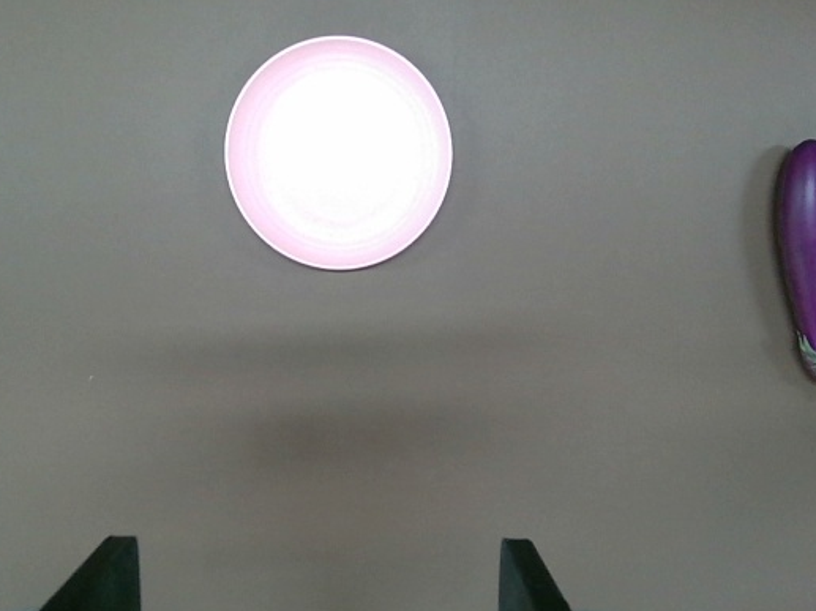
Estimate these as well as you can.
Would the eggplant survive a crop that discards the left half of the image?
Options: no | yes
yes
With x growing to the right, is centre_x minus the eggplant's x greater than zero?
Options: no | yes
no
